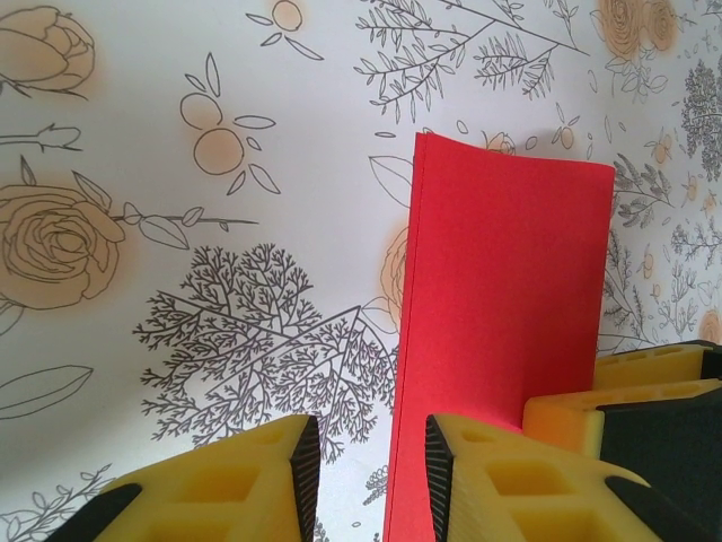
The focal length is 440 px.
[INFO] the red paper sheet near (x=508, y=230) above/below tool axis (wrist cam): up: 0.013 m
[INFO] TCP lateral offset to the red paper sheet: right: 0.052 m
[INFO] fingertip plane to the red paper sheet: 0.087 m
